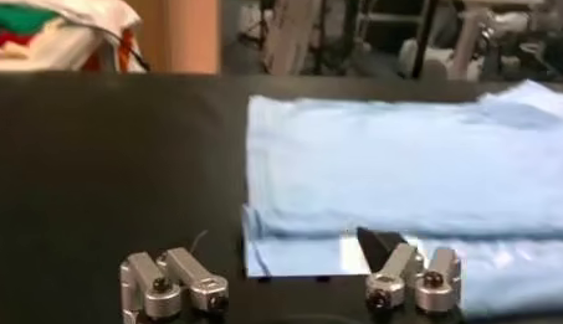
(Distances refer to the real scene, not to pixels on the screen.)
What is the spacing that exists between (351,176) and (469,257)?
0.119m

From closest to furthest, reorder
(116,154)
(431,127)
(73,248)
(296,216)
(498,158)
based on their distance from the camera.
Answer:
(73,248) < (296,216) < (116,154) < (498,158) < (431,127)

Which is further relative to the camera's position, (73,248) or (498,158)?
(498,158)

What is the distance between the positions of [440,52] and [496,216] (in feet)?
9.088

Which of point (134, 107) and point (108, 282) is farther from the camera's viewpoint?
point (134, 107)

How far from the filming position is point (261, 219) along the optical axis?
0.312 meters

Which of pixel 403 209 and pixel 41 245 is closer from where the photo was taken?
pixel 41 245

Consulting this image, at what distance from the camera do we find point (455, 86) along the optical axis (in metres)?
0.600

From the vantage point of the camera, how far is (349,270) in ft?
0.908

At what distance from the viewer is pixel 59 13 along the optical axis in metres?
0.742

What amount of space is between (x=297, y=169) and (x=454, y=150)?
175 mm

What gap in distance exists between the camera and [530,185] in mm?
384

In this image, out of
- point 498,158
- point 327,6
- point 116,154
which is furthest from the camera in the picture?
point 327,6

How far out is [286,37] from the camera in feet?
8.768

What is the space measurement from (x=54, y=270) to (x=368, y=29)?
12.952 ft

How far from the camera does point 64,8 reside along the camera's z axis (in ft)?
2.518

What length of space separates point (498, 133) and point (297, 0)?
7.478 feet

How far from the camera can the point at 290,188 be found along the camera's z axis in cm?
35.2

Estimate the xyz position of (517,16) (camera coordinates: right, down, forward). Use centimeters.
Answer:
(114.7, -70.6, 196.8)

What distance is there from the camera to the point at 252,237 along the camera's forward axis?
0.969 ft

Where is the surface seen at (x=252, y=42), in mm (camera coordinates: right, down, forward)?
(-259, -1077, 3629)

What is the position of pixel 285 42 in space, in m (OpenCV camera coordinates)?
(0.024, -0.798, 2.695)

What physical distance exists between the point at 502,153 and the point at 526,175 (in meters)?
0.040
